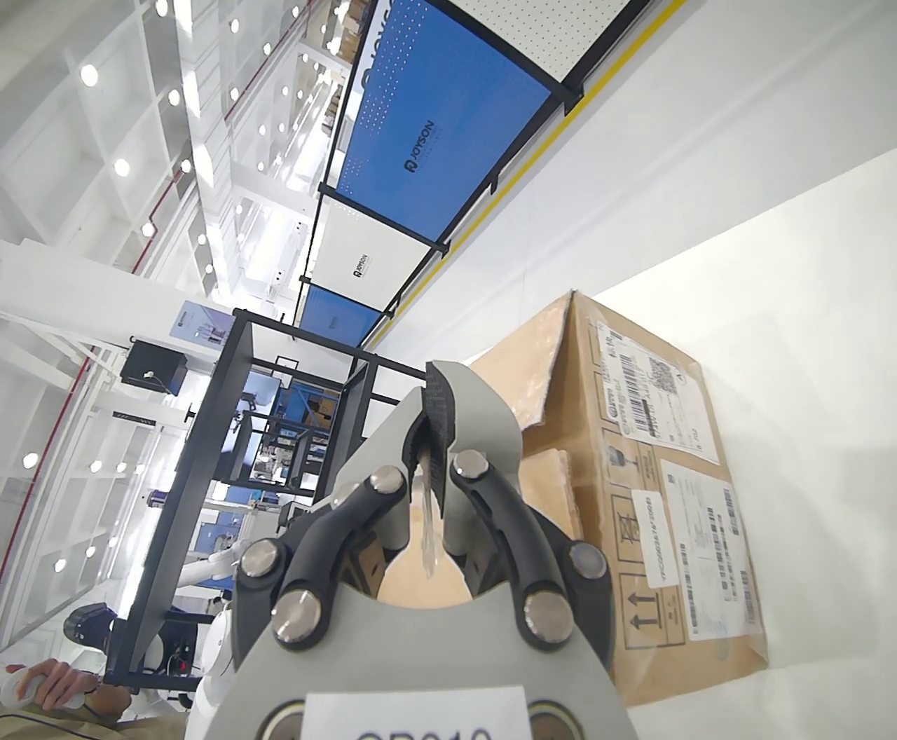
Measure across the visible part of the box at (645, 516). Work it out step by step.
Actual size ≈ 23.7 cm
Opposite edges: (558, 299), (714, 684)
Apparent size = √((714 − 558)² + (684 − 299)²) = 415 px
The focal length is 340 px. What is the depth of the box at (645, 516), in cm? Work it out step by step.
Depth = focal length × actual size ÷ apparent size = 340 × 23.7 ÷ 415 = 19.4 cm
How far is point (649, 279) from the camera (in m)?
0.364
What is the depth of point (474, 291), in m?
2.051
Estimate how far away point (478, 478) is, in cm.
8.1
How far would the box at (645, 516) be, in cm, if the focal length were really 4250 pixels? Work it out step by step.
Depth = focal length × actual size ÷ apparent size = 4250 × 23.7 ÷ 415 = 242.7 cm
